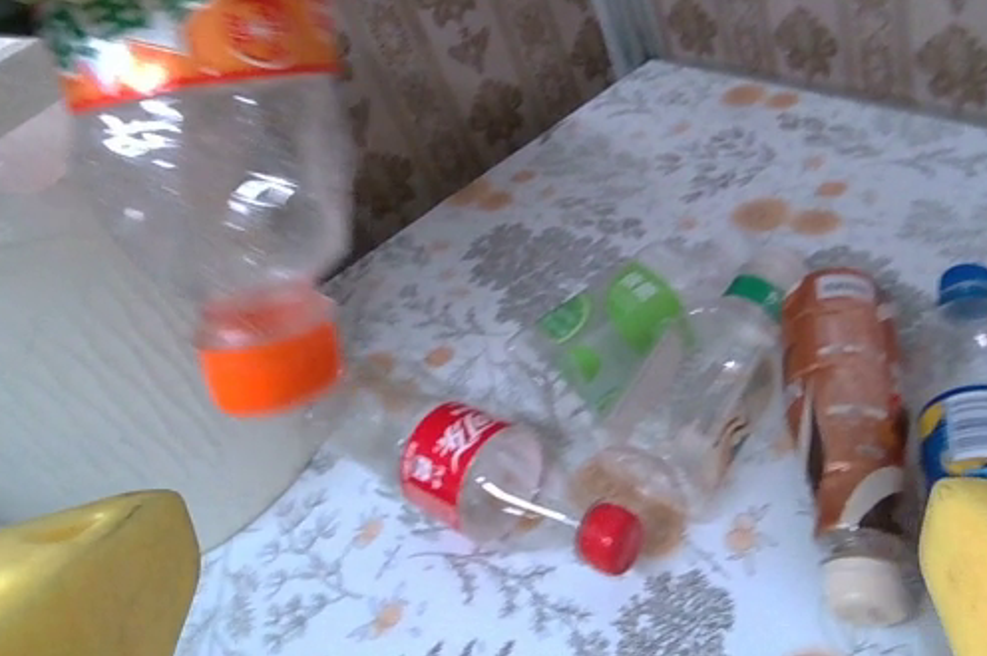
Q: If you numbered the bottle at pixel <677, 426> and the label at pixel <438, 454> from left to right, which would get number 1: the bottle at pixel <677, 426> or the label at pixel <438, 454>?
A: The label
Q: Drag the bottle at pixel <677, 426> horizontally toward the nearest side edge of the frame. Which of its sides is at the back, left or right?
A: Left
